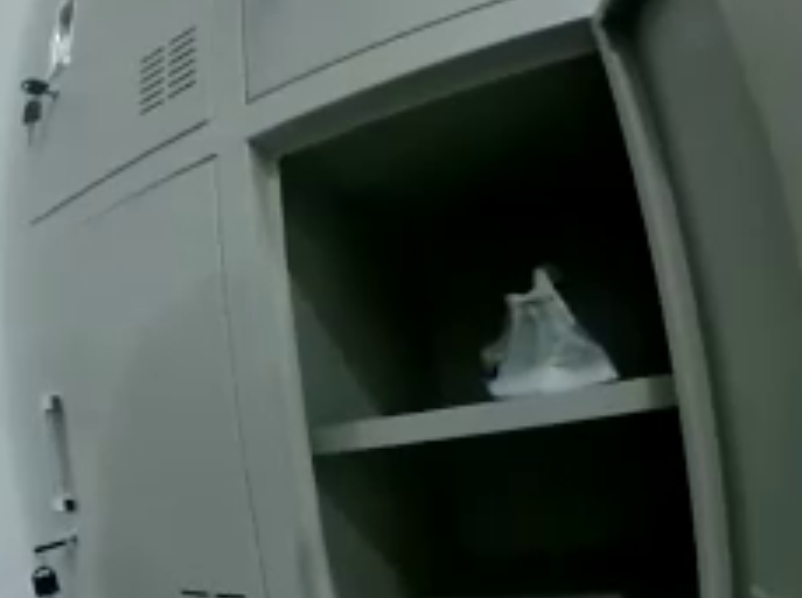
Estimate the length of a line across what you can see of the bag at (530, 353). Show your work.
Physical span ≈ 7.9 cm
Endpoints: (487, 383), (580, 321)
Span in the image = √((580 − 487)² + (383 − 321)²) = 112 px
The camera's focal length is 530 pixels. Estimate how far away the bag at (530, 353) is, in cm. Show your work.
Depth = focal length × physical span ÷ span in the image = 530 × 7.9 ÷ 112 = 37.4 cm
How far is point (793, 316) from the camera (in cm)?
17.9
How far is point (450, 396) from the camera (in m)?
0.70
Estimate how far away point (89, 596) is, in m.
0.41
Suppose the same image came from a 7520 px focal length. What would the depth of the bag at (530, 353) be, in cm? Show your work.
Depth = focal length × physical span ÷ span in the image = 7520 × 7.9 ÷ 112 = 530.4 cm
